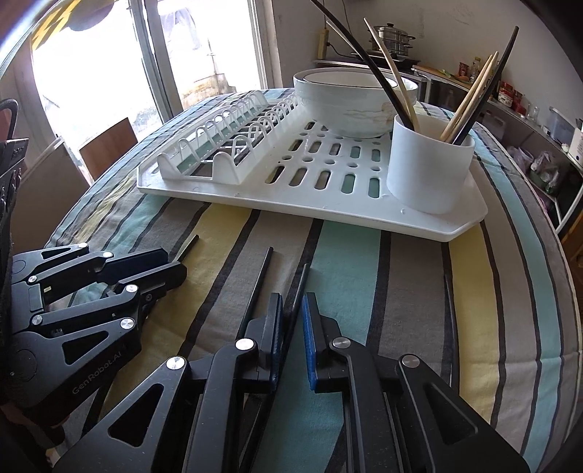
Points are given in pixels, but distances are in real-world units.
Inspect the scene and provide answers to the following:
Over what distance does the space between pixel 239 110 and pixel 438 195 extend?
0.299m

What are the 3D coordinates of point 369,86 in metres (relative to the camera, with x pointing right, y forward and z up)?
(0.106, 0.230, 0.210)

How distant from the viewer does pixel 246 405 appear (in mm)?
95

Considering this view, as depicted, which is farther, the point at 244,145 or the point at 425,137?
the point at 244,145

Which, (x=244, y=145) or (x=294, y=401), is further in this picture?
(x=244, y=145)

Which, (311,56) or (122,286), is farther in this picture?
(311,56)

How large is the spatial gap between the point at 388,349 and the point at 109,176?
0.459 metres

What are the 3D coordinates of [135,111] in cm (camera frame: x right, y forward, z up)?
(-78.6, 79.0, 67.6)

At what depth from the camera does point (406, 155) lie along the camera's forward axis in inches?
5.25

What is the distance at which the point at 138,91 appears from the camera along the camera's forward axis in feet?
2.394

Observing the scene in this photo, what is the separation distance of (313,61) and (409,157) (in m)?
1.467

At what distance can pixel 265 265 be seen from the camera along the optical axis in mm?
148

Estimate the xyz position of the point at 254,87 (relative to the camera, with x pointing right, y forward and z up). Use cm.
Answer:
(-23.3, 122.6, 104.8)

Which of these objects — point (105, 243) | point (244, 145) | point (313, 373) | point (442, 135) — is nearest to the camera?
point (313, 373)

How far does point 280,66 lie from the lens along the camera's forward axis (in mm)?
1006

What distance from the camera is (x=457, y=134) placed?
4.95 inches

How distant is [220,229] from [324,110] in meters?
0.165

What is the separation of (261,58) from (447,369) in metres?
1.502

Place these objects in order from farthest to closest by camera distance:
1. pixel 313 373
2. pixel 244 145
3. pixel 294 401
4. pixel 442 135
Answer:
pixel 244 145 > pixel 442 135 > pixel 294 401 > pixel 313 373

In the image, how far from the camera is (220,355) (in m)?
0.070

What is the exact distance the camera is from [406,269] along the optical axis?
13.6 cm

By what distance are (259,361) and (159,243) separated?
14.8 centimetres

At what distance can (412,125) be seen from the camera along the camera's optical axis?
139 millimetres
